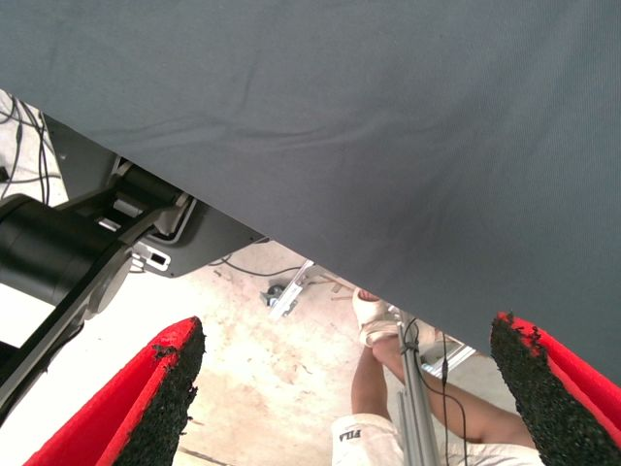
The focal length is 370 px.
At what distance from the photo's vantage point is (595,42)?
0.225 meters

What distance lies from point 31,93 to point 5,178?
135.1 cm

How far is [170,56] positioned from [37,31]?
8.5cm

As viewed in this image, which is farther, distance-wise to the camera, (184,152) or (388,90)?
(184,152)

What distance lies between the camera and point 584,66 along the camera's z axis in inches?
9.15

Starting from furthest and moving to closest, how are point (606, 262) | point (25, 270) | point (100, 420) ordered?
point (25, 270) > point (606, 262) > point (100, 420)

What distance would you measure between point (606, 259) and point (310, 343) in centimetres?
144.2

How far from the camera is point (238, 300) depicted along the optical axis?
152.8cm

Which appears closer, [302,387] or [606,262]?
[606,262]

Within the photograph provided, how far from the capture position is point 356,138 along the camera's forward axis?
0.868ft

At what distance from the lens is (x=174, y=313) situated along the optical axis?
5.120ft

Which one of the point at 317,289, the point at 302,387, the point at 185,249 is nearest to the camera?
the point at 185,249

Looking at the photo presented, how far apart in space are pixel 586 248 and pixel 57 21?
1.358 ft

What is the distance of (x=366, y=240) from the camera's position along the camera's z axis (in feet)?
0.989

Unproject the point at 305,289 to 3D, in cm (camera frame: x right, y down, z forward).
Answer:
(-4.4, 24.5, 149.2)

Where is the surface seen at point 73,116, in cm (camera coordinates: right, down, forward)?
(-17.3, -8.0, 26.3)

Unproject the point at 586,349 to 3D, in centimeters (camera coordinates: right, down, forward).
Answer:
(25.1, 11.2, 34.3)

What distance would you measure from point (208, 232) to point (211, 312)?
68.7cm

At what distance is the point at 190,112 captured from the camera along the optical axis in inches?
10.21

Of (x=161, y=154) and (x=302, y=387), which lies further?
(x=302, y=387)

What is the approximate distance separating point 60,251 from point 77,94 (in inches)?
13.46

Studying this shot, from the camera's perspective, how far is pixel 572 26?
222mm

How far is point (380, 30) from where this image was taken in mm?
231
